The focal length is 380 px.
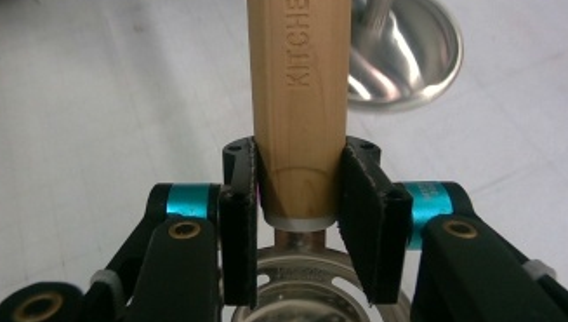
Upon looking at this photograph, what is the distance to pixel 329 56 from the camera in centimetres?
7.5

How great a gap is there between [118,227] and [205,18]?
193 mm

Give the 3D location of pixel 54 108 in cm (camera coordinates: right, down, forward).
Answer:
(-17.9, -4.1, 28.1)

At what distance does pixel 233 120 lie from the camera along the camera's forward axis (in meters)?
0.280

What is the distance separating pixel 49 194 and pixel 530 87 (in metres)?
0.361

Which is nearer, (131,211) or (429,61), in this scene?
(131,211)

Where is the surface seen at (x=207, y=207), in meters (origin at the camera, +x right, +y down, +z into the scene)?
(-0.015, 0.009, 0.071)

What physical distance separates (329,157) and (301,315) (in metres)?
0.038

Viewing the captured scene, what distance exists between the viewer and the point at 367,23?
301 millimetres

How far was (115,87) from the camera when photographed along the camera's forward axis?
291 millimetres

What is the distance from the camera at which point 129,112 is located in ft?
0.920

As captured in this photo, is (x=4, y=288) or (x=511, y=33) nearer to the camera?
(x=4, y=288)

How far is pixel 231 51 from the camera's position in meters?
0.309

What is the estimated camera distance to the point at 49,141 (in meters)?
0.268

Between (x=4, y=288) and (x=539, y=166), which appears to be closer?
(x=4, y=288)

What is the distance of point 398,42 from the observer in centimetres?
30.6

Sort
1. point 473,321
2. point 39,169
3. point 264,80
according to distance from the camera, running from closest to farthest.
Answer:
point 473,321
point 264,80
point 39,169

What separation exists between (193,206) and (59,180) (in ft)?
0.760

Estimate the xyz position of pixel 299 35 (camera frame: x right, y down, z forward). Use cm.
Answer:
(0.3, -2.5, 7.4)

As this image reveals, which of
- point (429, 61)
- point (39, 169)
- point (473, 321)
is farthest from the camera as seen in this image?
point (429, 61)

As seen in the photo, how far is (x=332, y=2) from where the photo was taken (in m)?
0.073

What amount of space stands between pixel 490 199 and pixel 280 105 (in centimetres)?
22.7

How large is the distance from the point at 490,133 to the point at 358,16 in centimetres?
13.7
